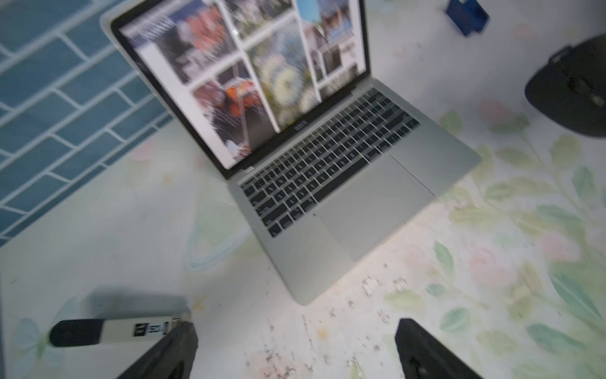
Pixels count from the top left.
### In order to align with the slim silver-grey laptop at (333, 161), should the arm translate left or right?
right

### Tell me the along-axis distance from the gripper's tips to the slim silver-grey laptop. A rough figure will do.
approximately 0.25 m

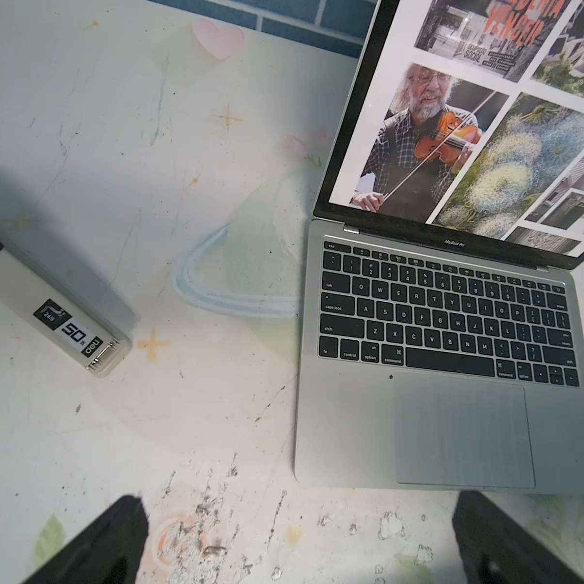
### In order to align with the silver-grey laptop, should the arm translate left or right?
right

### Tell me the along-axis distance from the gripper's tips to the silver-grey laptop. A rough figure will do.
approximately 0.21 m

